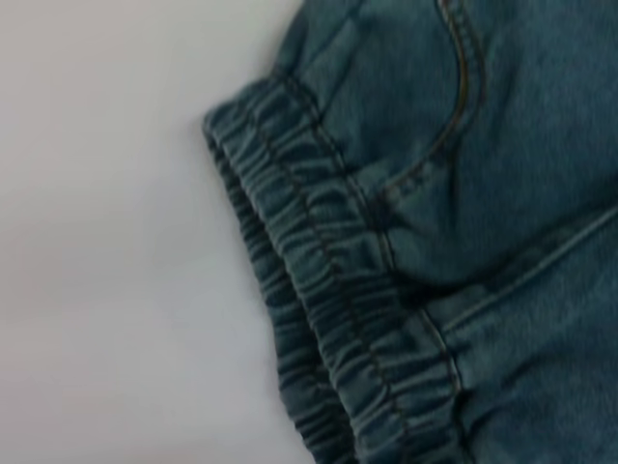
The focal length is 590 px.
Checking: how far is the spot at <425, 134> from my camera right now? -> The camera is 0.251 meters from the spot at <425, 134>.
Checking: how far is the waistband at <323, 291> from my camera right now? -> The camera is 0.236 meters from the waistband at <323, 291>.
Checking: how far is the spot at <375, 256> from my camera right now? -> The camera is 0.237 meters from the spot at <375, 256>.
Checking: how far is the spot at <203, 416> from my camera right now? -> The camera is 0.247 meters from the spot at <203, 416>.
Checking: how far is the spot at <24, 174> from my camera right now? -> The camera is 0.264 meters from the spot at <24, 174>.
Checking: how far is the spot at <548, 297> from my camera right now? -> The camera is 0.217 meters from the spot at <548, 297>.
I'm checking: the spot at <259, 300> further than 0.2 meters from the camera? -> yes
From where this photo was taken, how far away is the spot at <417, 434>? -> I'd estimate 0.223 meters.
